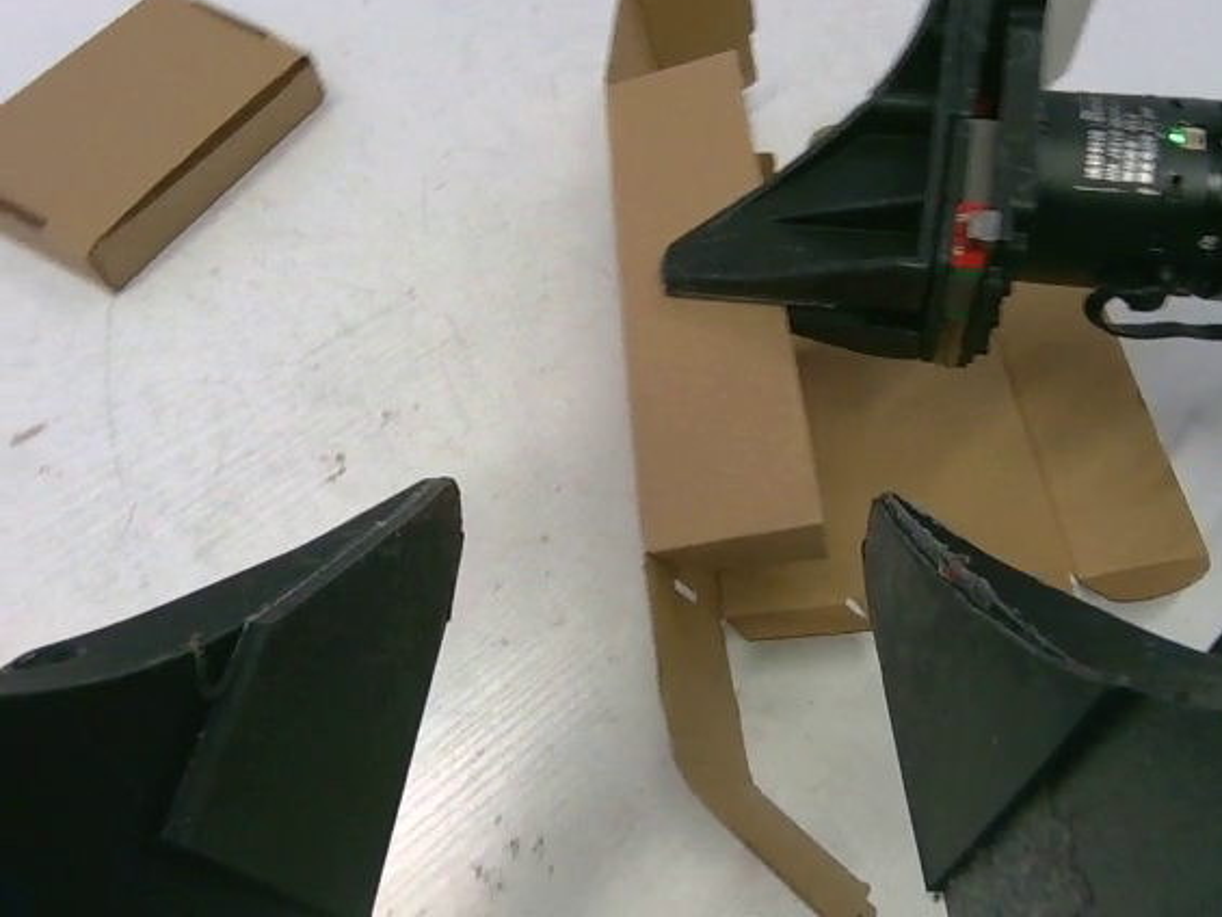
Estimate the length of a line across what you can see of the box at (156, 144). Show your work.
Physical span ≈ 8.8 cm
Endpoints: (72, 54), (211, 203)
Apparent span = sqrt((211 - 72)^2 + (203 - 54)^2) = 204 px
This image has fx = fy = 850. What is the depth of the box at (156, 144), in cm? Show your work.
Distance = focal length * physical span / apparent span = 850 * 8.8 / 204 = 36.7 cm
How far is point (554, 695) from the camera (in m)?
0.29
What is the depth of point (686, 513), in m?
0.23
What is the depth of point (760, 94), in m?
0.43
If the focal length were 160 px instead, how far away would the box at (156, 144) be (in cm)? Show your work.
Distance = focal length * physical span / apparent span = 160 * 8.8 / 204 = 6.9 cm
